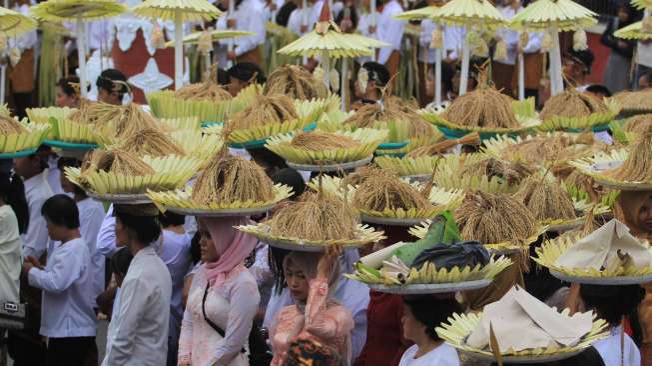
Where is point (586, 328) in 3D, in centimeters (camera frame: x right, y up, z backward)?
(84, -47, -795)

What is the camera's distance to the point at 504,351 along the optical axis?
767cm

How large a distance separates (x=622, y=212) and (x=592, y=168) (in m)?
0.40

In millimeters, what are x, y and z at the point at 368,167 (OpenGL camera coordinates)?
(221, 80, -12712)

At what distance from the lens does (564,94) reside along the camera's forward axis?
1751 cm

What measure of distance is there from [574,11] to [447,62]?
883cm

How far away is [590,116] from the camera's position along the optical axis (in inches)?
670

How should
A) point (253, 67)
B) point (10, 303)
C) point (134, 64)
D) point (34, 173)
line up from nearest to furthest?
point (10, 303)
point (34, 173)
point (253, 67)
point (134, 64)

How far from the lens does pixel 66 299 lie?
14.4 metres

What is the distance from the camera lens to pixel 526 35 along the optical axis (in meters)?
21.1

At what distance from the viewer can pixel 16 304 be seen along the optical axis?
14.0m

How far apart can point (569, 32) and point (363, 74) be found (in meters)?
8.62

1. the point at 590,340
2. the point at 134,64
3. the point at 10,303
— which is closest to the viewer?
the point at 590,340

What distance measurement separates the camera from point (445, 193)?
12163 millimetres

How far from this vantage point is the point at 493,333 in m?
7.43

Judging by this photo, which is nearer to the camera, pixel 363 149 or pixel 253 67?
pixel 363 149

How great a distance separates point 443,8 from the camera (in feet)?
62.1

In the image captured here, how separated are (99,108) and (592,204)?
475 centimetres

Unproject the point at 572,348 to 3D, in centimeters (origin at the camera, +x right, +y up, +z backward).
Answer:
(77, -51, -768)

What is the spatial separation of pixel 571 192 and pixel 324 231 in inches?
124

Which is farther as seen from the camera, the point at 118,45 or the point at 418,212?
the point at 118,45

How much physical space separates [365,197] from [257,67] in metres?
9.06

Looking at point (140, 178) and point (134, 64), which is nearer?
point (140, 178)
